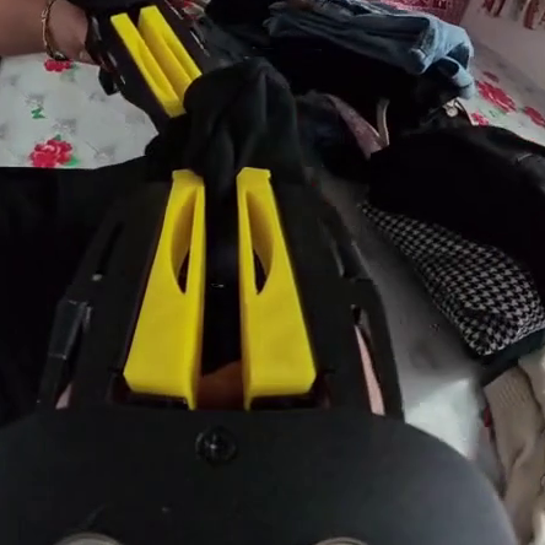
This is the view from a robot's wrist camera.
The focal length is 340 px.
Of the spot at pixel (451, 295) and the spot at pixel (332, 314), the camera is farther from the spot at pixel (451, 295).
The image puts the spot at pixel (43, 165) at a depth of 49.9 centimeters.
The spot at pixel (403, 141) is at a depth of 49.2 centimeters.
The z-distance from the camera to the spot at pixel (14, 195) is 43.3 centimeters.
